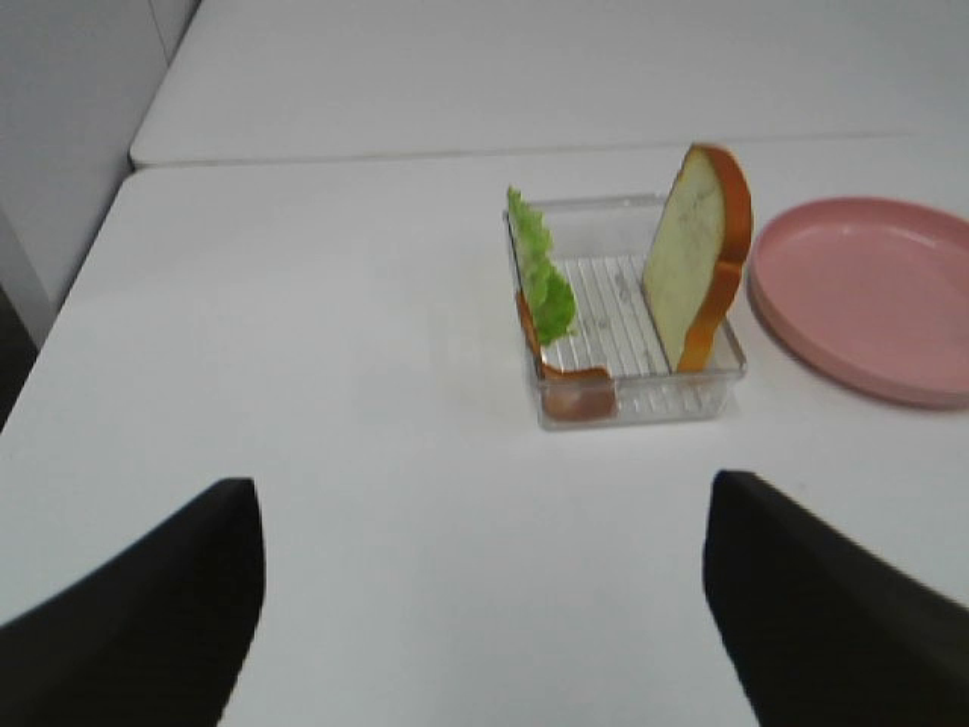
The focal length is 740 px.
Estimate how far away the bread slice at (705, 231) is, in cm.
50.0
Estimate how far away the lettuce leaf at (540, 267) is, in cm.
53.7
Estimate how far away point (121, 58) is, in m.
0.735
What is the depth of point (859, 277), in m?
0.592
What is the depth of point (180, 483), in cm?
45.9
